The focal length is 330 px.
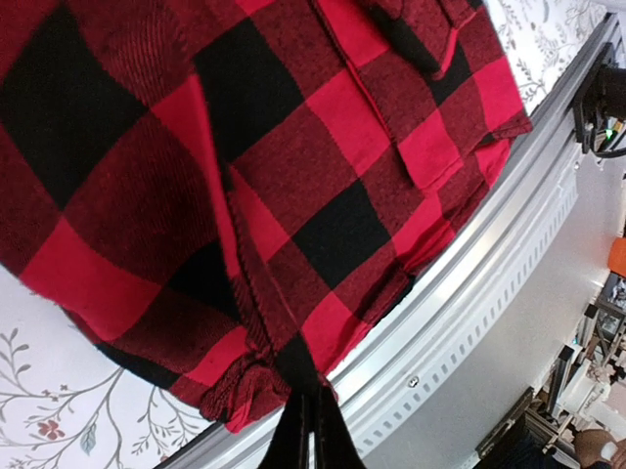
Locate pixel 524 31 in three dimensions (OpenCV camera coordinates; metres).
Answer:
(0.163, -0.150, 0.185)

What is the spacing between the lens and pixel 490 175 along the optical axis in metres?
0.186

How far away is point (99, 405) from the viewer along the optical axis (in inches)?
4.91

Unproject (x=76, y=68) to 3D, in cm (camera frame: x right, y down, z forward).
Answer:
(-7.5, -5.2, 8.0)

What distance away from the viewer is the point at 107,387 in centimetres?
12.5

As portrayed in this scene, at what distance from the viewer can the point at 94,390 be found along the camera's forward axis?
122 millimetres

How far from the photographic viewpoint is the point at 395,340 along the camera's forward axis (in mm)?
204

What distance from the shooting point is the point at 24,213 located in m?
0.083

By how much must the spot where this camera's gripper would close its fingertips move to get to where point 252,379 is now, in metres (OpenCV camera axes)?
(-0.026, 0.016, 0.046)

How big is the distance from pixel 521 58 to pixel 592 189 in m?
0.261

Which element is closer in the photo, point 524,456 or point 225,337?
point 225,337

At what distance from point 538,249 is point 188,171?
313 millimetres

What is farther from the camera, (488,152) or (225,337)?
(488,152)

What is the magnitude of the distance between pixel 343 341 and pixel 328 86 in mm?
122

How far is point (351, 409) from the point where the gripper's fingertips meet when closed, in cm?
13.7

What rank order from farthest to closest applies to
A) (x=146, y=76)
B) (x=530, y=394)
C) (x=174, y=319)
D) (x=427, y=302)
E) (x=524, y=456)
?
(x=524, y=456)
(x=530, y=394)
(x=427, y=302)
(x=174, y=319)
(x=146, y=76)

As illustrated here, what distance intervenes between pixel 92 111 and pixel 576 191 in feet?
1.398

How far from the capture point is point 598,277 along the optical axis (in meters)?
0.487

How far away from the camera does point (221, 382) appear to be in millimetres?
136

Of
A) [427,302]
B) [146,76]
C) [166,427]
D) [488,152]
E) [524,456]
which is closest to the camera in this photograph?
[146,76]

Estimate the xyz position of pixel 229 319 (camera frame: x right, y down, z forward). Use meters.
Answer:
(-0.033, 0.036, 0.129)

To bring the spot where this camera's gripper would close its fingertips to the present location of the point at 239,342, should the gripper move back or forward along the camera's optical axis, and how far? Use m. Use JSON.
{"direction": "forward", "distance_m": 0.041}

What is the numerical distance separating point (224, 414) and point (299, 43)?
16.5cm

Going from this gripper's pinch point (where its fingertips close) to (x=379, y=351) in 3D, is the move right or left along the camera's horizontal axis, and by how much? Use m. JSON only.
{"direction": "right", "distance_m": 0.044}

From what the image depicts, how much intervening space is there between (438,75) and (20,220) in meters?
0.181

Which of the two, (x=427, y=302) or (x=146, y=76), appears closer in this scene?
(x=146, y=76)

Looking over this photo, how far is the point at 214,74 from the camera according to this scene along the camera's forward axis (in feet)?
0.343
